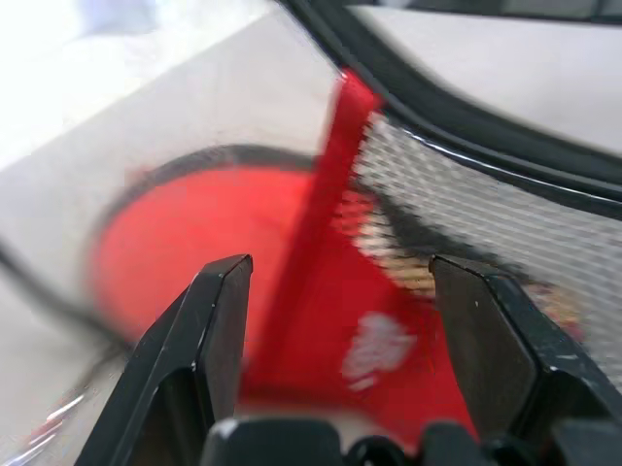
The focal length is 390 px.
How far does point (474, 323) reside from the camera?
78 mm

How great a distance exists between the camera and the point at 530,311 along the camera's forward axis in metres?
0.069

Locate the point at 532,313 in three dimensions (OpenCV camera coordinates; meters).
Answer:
(0.040, 0.014, 0.069)

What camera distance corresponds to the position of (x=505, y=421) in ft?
0.220

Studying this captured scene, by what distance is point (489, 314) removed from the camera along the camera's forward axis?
0.238ft

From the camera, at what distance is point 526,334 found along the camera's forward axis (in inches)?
2.53

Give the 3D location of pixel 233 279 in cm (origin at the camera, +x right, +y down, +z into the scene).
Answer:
(-1.7, 0.9, 8.3)

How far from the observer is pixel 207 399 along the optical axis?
0.210 ft

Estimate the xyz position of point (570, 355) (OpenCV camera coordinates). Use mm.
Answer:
(42, 19, 61)

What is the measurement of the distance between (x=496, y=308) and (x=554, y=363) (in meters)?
0.013

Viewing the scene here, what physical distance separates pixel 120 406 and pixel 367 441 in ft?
0.122

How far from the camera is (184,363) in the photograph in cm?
6.0

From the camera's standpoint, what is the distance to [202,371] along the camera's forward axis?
6.2 centimetres

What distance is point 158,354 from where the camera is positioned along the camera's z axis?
0.205 feet
